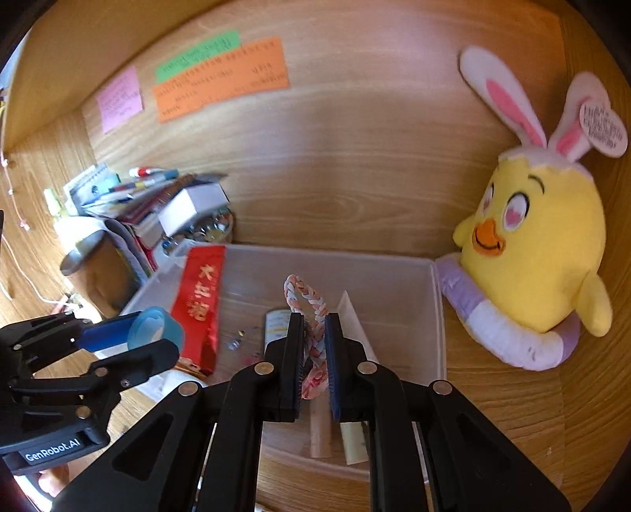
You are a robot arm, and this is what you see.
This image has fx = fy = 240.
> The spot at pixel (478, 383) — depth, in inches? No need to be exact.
6 inches.
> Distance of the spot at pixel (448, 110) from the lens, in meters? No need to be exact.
0.18 meters.
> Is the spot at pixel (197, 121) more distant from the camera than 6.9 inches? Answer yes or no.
Yes.
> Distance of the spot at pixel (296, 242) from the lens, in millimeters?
341 millimeters.
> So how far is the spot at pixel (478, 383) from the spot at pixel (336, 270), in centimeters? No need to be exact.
17 centimeters.
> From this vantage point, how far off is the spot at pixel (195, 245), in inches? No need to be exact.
10 inches.
